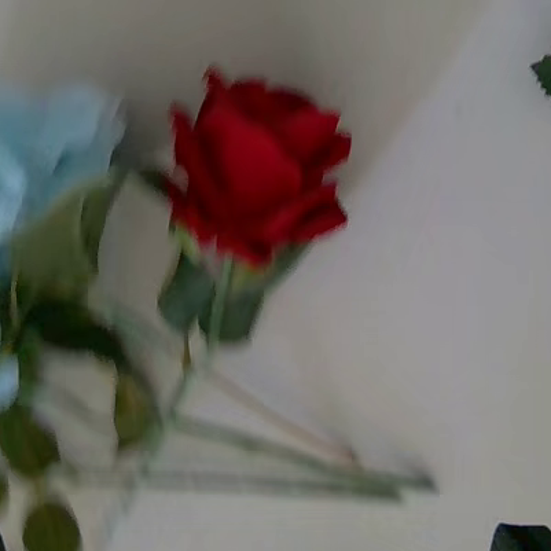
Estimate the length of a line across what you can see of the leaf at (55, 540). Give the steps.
Real span ≈ 3.4 cm
Edge pixels: (24, 540), (80, 540)
Apparent span = 80 − 24 = 56 px
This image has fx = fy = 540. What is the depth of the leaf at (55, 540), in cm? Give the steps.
Depth = focal length × real span / apparent span = 540 × 3.4 / 56 = 32.8 cm
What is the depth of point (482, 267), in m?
0.251
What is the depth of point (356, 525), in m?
0.322
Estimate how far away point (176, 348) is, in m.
0.305
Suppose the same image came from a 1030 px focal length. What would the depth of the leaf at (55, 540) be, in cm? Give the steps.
Depth = focal length × real span / apparent span = 1030 × 3.4 / 56 = 62.5 cm
